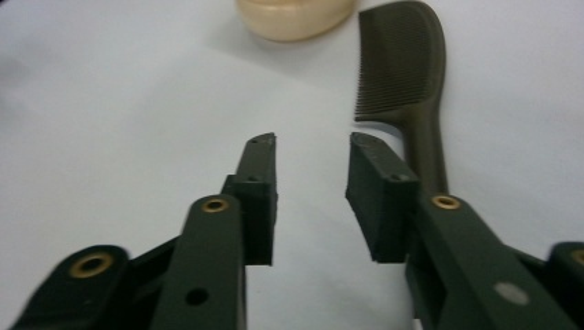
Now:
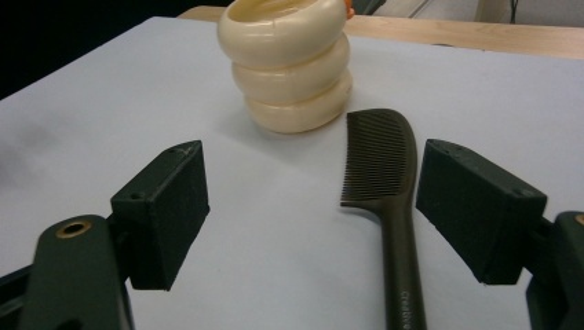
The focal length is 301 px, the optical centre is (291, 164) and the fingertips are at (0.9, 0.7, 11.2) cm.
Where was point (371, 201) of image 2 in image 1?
[390, 112]
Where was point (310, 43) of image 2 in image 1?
out of view
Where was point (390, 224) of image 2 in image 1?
[413, 135]
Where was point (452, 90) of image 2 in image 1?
out of view
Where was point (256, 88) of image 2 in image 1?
out of view
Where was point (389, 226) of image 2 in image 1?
[412, 137]
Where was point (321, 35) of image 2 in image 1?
out of view
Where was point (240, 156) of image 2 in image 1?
[237, 71]
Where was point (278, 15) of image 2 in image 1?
out of view
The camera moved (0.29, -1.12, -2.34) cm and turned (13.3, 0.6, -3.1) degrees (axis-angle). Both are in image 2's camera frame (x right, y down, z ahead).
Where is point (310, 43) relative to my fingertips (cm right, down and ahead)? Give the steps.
In image 1: out of view, so can't triangulate
Depth: about 21.0 cm
Right of the camera = (x - centre x) * depth / focal length = (310 - 291) * 21.0 / 301 = 1.3 cm
Down from the camera = (y - centre y) * depth / focal length = (43 - 164) * 21.0 / 301 = -8.4 cm
Offset = (right, down, depth) - fingertips = (1.3, -8.4, 21.0) - (0.9, 0.7, 11.2) = (0.4, -9.1, 9.8) cm
Is that point where the fingertips would close? no
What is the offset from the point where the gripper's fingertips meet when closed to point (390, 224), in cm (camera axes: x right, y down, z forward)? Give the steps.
In image 1: (413, 135)
Lens distortion: small
Without the rotation = (413, 135) rotated by (-13.3, -0.6, 3.1) degrees = (410, 212)
Shift in x = 410 - 390 = 20 px
Pixels from centre = 410 - 291 = 119 px
Depth = (focal length * move right - pixels from centre * move ahead) / shift = (301 * 0.29 - 119 * (-2.34)) / 20 = (87.29 - (-278.46)) / 20 = 365.75 / 20 = 18.3 cm
Right of the camera = (x - centre x) * depth / focal length = (390 - 291) * 18.3 / 301 = 6.0 cm
Down from the camera = (y - centre y) * depth / focal length = (224 - 164) * 18.3 / 301 = 3.6 cm
Offset = (right, down, depth) - fingertips = (6.0, 3.6, 18.3) - (0.9, 0.7, 11.2) = (5.1, 2.9, 7.1) cm
Is that point where the fingertips would close? no
